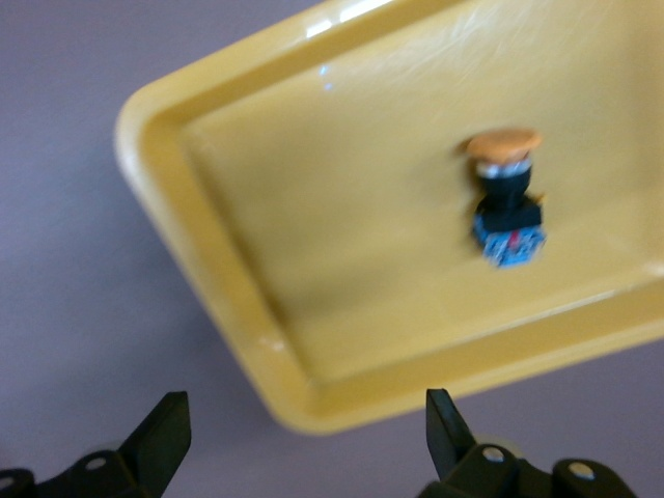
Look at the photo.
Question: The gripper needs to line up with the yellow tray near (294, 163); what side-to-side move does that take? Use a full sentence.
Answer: Compared with the fingertips, the yellow tray sits off to the side by 0.5 in left.

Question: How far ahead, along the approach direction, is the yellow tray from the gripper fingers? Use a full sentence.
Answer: The gripper's remaining advance to be level with the yellow tray is 3.9 in.

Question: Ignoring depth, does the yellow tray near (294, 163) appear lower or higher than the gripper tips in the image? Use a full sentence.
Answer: The yellow tray near (294, 163) is higher in the image.

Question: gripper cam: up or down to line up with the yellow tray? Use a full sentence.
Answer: To be aimed dead at the yellow tray, I should move in my camera view up.

